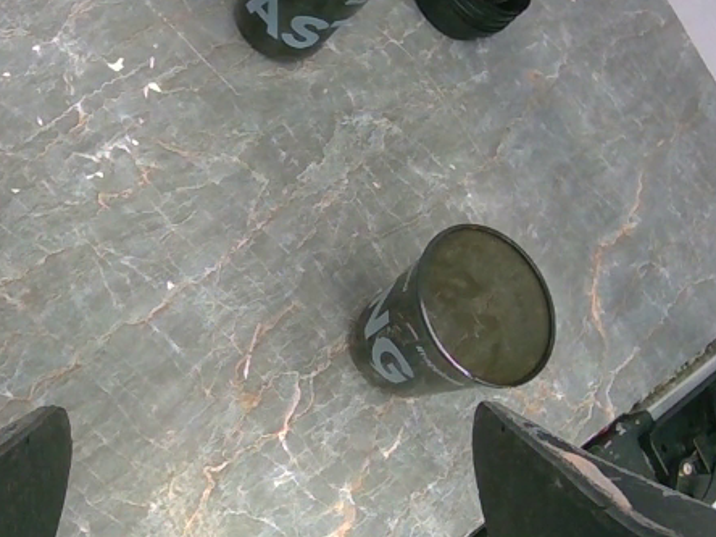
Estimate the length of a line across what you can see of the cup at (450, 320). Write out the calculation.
Real size ~ 7.9 cm
Endpoints: (404, 275), (516, 384)
Size in the image = sqrt((516 - 404)**2 + (384 - 275)**2) = 156 px
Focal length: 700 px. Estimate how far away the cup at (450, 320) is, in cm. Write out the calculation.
Distance = focal length * real size / size in the image = 700 * 7.9 / 156 = 35.4 cm
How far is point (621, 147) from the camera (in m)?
0.602
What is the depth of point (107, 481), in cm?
34.8
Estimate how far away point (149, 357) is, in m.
0.375
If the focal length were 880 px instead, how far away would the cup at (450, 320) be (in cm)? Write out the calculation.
Distance = focal length * real size / size in the image = 880 * 7.9 / 156 = 44.6 cm
